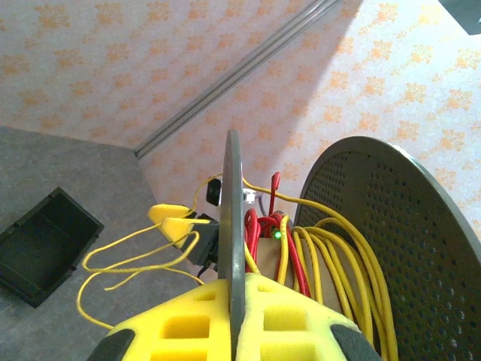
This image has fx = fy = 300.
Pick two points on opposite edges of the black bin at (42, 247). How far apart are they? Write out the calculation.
Actual span ~ 12.0 cm
Edge pixels: (15, 222), (71, 272)
Apparent span = sqrt((71 - 15)**2 + (272 - 222)**2) = 75 px
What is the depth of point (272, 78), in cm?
87.6
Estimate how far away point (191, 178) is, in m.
0.983
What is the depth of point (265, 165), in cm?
88.7
